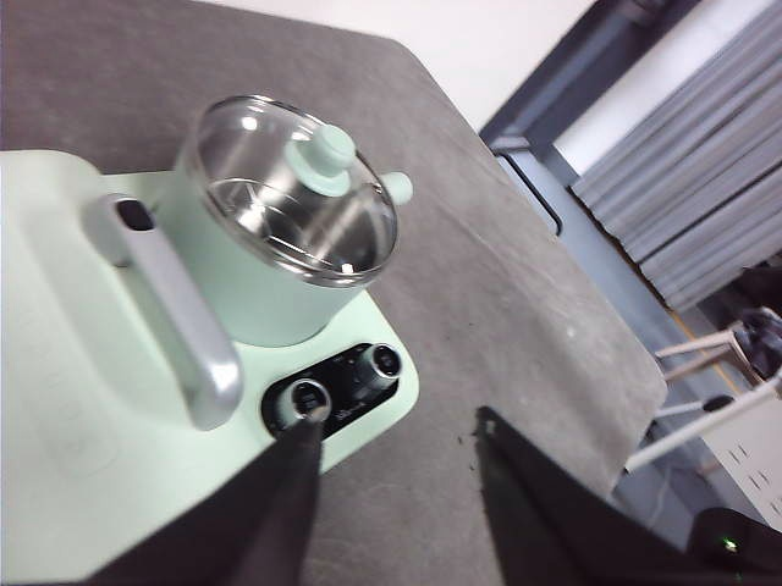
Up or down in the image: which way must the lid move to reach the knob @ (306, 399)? Down
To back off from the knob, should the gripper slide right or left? Right
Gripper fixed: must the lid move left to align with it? No
